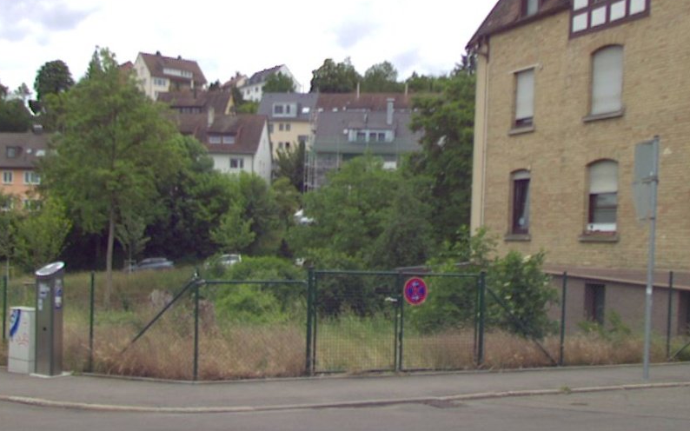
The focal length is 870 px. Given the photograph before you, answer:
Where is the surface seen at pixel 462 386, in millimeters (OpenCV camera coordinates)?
(1723, 2474, 12889)

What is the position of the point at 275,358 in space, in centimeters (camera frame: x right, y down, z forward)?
(-108, 214, 1314)

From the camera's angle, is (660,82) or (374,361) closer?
(374,361)

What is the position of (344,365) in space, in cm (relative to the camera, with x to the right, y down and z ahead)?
(-2, 228, 1348)

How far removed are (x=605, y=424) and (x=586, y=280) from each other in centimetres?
1442

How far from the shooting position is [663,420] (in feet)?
33.2

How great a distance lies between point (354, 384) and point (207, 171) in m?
64.4

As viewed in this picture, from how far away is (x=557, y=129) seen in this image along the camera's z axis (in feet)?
82.6

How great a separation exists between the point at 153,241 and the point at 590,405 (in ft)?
204

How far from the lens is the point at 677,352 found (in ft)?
53.1

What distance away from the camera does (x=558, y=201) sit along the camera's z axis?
25018 mm

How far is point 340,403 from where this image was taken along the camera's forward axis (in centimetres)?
1101

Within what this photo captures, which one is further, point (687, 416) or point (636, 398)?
point (636, 398)

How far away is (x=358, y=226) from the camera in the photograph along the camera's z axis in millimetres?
53463

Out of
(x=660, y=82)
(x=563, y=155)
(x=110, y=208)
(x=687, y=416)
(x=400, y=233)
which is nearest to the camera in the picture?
(x=687, y=416)

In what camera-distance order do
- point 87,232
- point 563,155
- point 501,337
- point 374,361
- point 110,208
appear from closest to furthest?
1. point 374,361
2. point 501,337
3. point 563,155
4. point 110,208
5. point 87,232

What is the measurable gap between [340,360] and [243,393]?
8.40 ft

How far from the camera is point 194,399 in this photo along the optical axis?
10910 millimetres

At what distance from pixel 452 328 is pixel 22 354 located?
8.61m

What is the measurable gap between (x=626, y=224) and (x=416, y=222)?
27963mm

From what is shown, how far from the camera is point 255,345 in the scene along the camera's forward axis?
48.0 ft

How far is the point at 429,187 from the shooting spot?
180ft

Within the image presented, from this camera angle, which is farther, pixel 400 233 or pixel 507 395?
pixel 400 233
